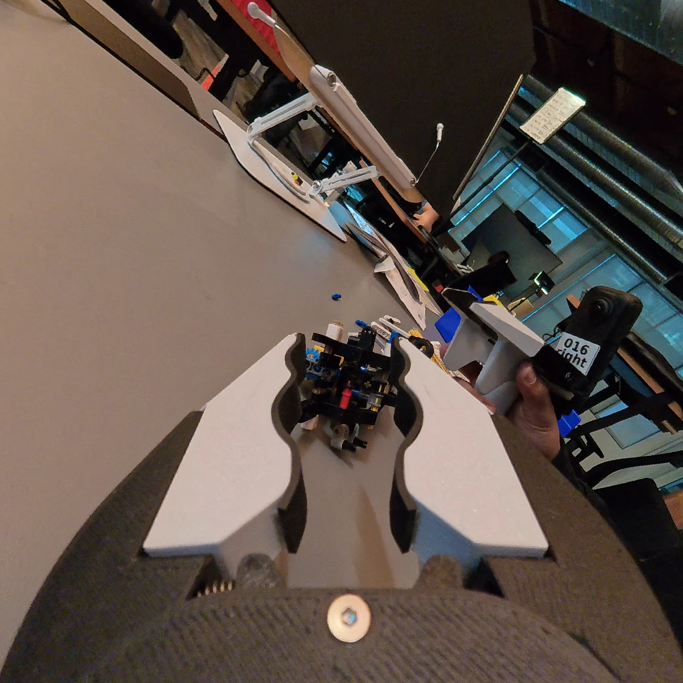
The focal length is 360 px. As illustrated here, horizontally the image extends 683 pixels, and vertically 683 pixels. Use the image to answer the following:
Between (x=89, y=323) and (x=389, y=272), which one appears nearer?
(x=89, y=323)

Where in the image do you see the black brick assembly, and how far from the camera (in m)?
[348,389], 0.206 m

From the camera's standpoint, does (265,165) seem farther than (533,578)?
Yes

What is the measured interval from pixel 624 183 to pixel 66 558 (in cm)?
656.0

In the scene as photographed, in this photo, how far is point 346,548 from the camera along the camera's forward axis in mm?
178

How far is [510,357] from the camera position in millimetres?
270

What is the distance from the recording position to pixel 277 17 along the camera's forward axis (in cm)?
38.1

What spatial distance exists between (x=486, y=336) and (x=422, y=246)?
2797 mm

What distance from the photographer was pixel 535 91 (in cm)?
517.7

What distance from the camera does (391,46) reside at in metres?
0.459

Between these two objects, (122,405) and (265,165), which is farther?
(265,165)

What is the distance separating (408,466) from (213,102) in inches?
26.24

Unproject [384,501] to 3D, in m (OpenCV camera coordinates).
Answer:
(0.029, 0.107, 0.229)

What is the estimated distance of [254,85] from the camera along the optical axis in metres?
4.998

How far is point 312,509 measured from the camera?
18.1cm

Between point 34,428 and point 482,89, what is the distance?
697mm

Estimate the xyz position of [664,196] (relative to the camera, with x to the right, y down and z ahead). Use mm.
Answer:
(3760, -1661, 4195)

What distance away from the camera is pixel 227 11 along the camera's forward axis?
1468 millimetres
